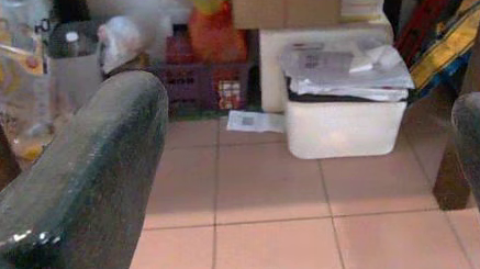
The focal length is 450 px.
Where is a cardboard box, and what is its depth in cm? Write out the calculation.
Location: (268, 2)
Opposite edges: (233, 3), (341, 2)
Apparent size = √((341 - 233)² + (3 - 2)²) = 108 px
Physical size ≈ 30.3 cm
Depth = focal length · physical size / apparent size = 450 · 30.3 / 108 = 126.2 cm
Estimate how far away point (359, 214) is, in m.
1.095
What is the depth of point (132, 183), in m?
0.079
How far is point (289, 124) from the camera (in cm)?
117.9
